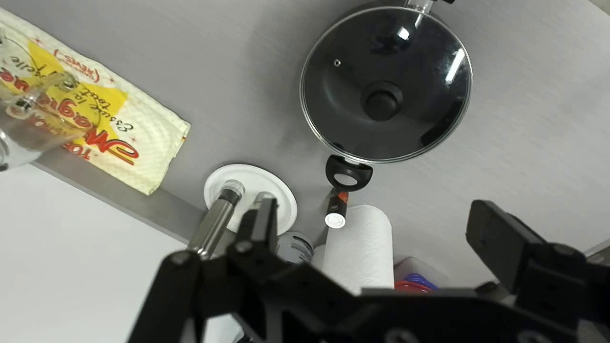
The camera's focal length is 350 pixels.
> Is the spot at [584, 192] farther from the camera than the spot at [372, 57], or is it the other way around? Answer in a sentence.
Of the spot at [584, 192] and the spot at [372, 57], the more remote from the camera is the spot at [584, 192].
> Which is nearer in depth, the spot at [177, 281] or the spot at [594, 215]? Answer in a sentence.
Of the spot at [177, 281] and the spot at [594, 215], the lower depth value goes to the spot at [177, 281].
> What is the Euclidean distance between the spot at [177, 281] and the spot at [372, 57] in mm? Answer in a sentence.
The spot at [177, 281] and the spot at [372, 57] are 471 millimeters apart.
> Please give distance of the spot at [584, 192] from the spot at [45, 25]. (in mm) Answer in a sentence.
In the real scene, the spot at [584, 192] and the spot at [45, 25] are separated by 1120 millimeters, point to point.
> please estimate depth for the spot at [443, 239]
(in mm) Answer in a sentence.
Seen from the camera, the spot at [443, 239] lies at a depth of 812 millimeters.
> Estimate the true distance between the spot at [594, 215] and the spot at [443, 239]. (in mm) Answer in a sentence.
Taking depth into account, the spot at [594, 215] and the spot at [443, 239] are 288 millimeters apart.
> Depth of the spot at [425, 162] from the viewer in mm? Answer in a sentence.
Along the camera's viewing axis, the spot at [425, 162] is 708 millimeters out.
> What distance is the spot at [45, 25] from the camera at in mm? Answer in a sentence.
The estimated depth of the spot at [45, 25] from the camera is 715 millimeters.
